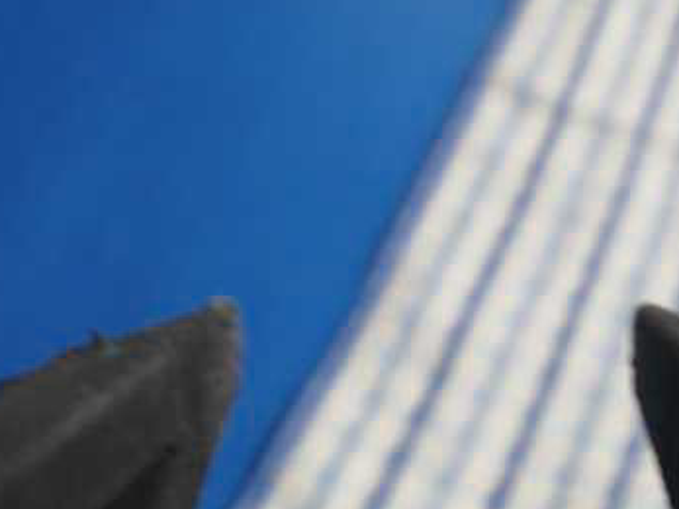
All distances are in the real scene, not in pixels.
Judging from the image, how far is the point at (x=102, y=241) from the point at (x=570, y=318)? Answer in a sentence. Between the point at (x=102, y=241) and the point at (x=570, y=318), the distance is 13.1 cm.
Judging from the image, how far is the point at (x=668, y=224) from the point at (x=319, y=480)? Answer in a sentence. Between the point at (x=668, y=224) and the point at (x=319, y=480), the distance is 12.7 cm.
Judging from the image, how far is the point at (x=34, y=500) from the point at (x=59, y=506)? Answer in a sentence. Between the point at (x=34, y=500) and the point at (x=59, y=506), the distance is 0.5 cm.
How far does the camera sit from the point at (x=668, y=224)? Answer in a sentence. In camera coordinates, the point at (x=668, y=224) has a depth of 35.3 cm.
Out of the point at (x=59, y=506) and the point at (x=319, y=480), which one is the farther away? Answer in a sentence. Between the point at (x=59, y=506) and the point at (x=319, y=480), the greater distance from the camera belongs to the point at (x=319, y=480).
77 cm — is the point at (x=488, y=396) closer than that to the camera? yes
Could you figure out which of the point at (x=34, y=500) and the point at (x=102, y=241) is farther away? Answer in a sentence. Of the point at (x=34, y=500) and the point at (x=102, y=241), the more distant from the viewpoint is the point at (x=102, y=241).
